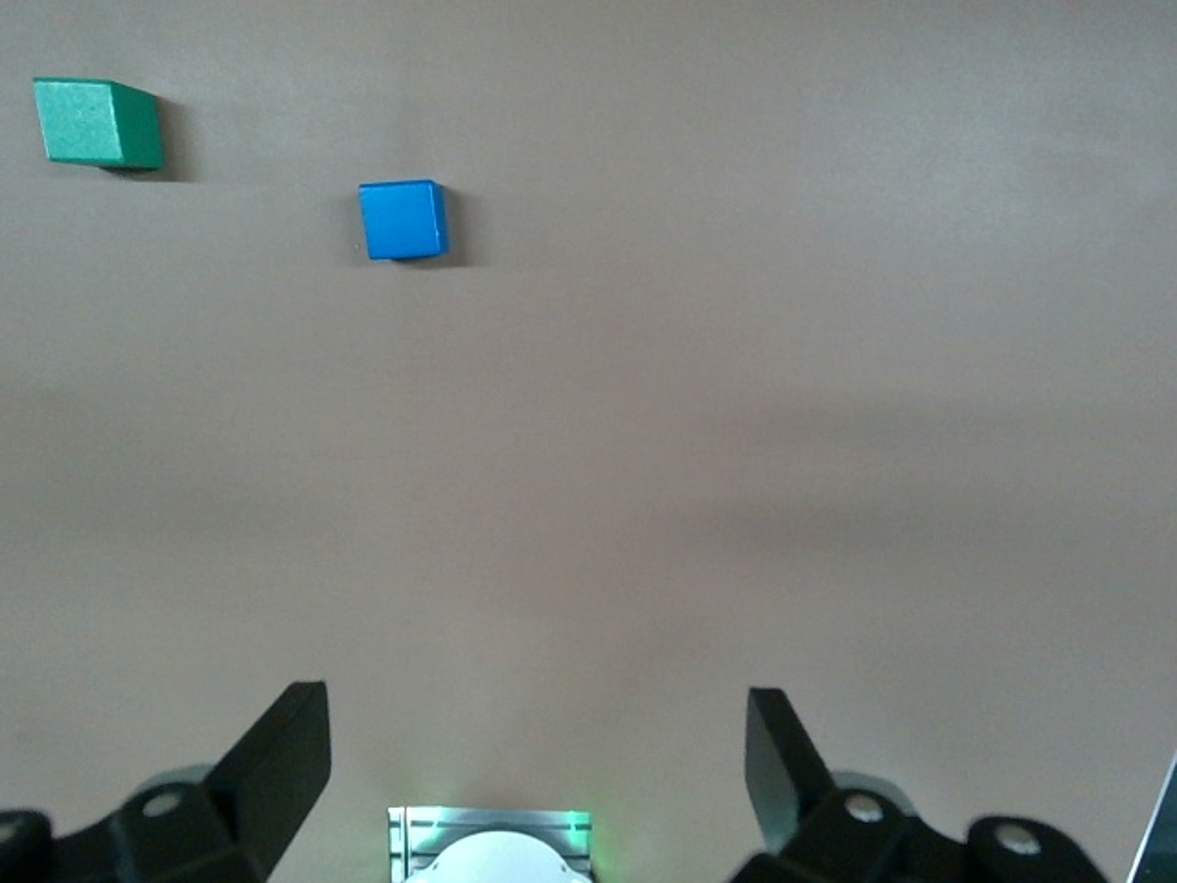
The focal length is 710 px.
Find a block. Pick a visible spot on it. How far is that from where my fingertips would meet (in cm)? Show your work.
Where the fingertips would meet: at (546, 703), depth ≈ 16.4 cm
Block: at (96, 120), depth ≈ 45.6 cm
Forward = object depth - fingertip depth = 45.6 - 16.4 = 29.2 cm
Right of the fingertips ≈ -31.1 cm
Down from the fingertips ≈ -26.9 cm
Total distance = √(forward² + right² + down²) = √(29.2² + (-31.1)² + (-26.9)²) = 50.4 cm
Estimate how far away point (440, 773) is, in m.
0.67
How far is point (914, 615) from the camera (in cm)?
64.0
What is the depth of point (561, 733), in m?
0.66
